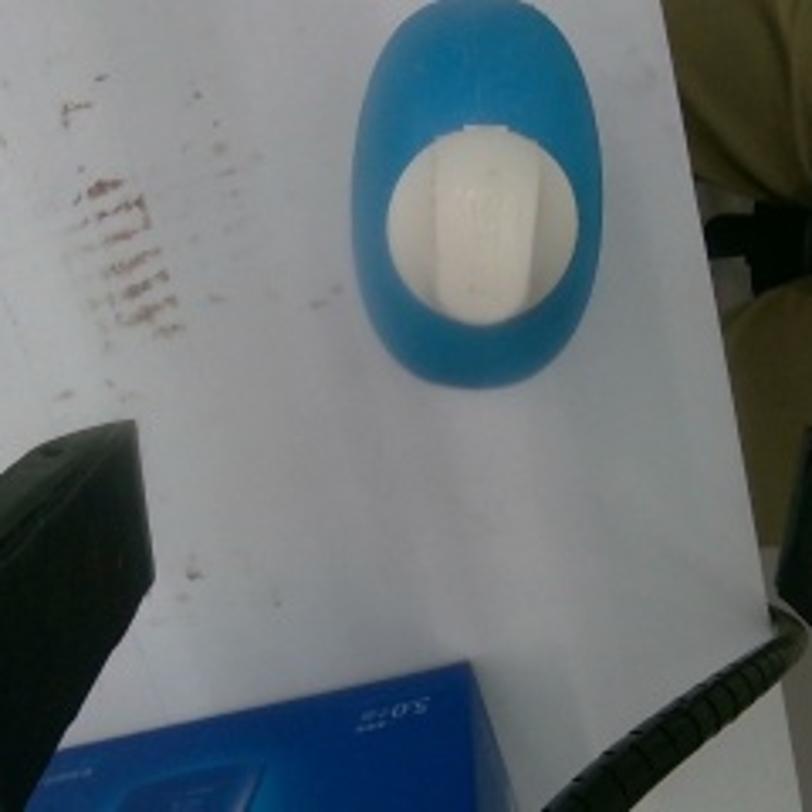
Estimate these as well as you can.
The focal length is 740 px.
(1) If the robot picked up the white cap at (482, 204) and carried it over to the box at (370, 749), would it move up or down in the image?
A: up
B: down
Solution: B
(2) Is the white cap at (482, 204) more than 68mm wide?
A: No
B: Yes
Solution: A
(3) Is the box at (370, 749) farther from the camera than the white cap at (482, 204)? Choose farther if so, closer if not.
A: closer
B: farther
Solution: B
